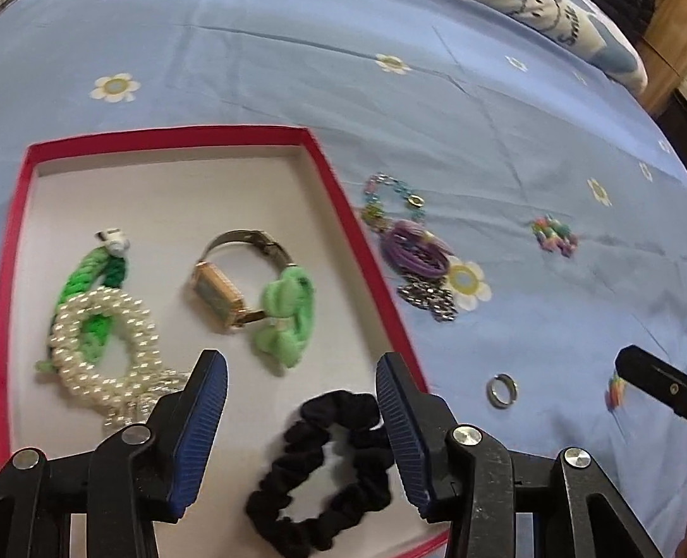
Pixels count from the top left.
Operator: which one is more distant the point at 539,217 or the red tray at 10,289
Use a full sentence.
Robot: Of the point at 539,217 and the red tray at 10,289, the camera is farther from the point at 539,217.
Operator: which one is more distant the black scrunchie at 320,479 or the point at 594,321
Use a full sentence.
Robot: Of the black scrunchie at 320,479 and the point at 594,321, the camera is farther from the point at 594,321.
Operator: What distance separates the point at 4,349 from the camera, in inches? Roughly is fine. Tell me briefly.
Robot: Measured from the camera, the point at 4,349 is 5in away.
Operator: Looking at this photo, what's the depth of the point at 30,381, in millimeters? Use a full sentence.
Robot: Relative to the camera, the point at 30,381 sits at a depth of 149mm.
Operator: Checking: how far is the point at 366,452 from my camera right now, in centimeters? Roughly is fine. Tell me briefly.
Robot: The point at 366,452 sits 18cm from the camera.
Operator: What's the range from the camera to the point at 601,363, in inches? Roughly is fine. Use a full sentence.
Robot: The distance between the lens and the point at 601,363 is 11in.
